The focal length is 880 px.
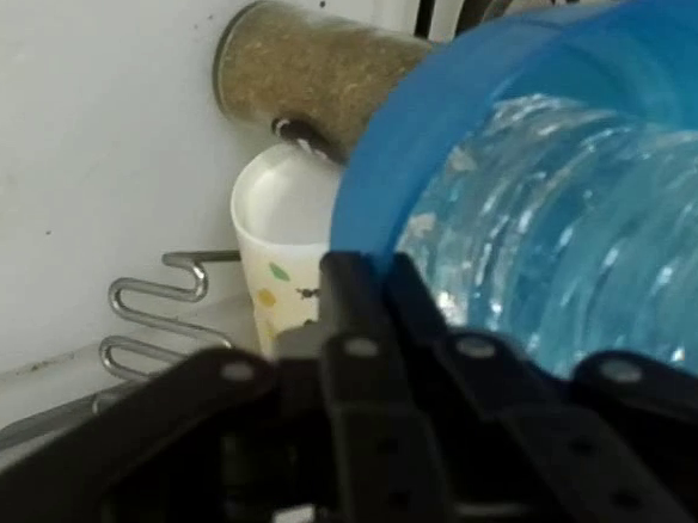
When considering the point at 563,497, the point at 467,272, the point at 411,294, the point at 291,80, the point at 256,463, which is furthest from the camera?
the point at 291,80

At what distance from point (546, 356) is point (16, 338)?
15.8 cm

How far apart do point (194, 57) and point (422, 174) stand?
0.11 metres

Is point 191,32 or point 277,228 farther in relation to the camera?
point 277,228

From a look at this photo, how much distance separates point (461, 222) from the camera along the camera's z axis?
0.19 metres

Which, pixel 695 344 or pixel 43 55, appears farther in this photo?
pixel 43 55

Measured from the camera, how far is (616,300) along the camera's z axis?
0.18 m

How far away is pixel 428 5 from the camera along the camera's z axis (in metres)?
0.42

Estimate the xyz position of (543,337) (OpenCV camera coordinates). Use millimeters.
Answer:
(37, 15, 184)

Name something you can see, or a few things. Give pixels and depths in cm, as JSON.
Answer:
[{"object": "bottle", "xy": [592, 231], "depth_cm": 18.0}]

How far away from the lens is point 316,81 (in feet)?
0.82

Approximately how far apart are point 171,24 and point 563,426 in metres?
0.19

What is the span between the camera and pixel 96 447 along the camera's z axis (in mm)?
101

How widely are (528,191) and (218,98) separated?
0.13 meters

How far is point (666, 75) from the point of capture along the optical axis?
8.34 inches

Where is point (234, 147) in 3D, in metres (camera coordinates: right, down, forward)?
(-0.039, -0.039, 0.297)

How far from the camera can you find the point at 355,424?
0.337 feet

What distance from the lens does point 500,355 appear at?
132 mm
